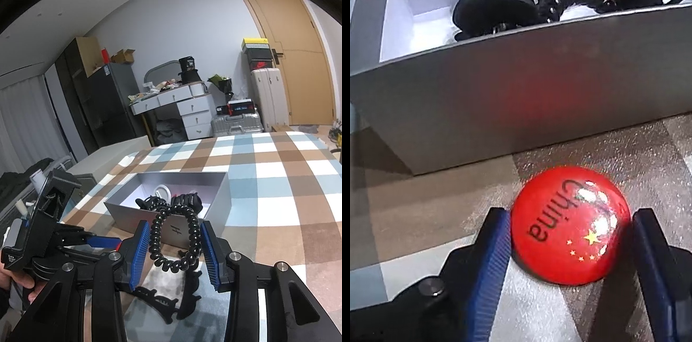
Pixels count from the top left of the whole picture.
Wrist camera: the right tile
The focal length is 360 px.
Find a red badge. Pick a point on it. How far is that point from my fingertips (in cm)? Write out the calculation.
Where the fingertips would meet: pixel (570, 224), depth ≈ 13.1 cm
Red badge: pixel (568, 230), depth ≈ 11.6 cm
Ahead = object depth - fingertip depth = 11.6 - 13.1 = -1.5 cm
Right of the fingertips ≈ -0.1 cm
Down from the fingertips ≈ -0.2 cm
Straight-line distance = √(ahead² + right² + down²) = √((-1.5)² + (-0.1)² + (-0.2)²) = 1.5 cm
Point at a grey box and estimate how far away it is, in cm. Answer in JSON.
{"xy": [570, 105], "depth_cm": 12.2}
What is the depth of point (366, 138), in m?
0.144
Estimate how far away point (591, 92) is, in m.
0.118
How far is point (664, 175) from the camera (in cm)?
13.8
